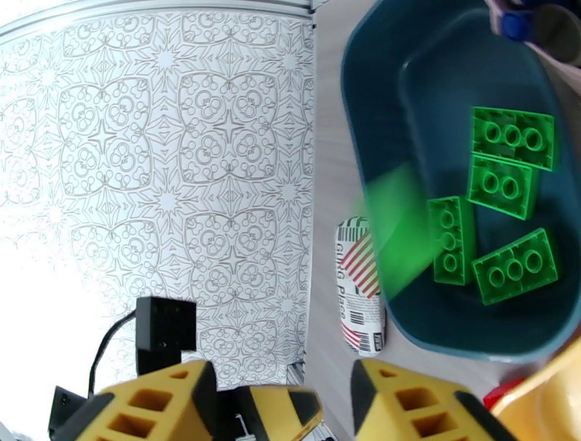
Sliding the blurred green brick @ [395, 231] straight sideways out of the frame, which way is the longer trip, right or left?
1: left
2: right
1: left
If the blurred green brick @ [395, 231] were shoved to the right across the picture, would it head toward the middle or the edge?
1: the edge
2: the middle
1: the edge
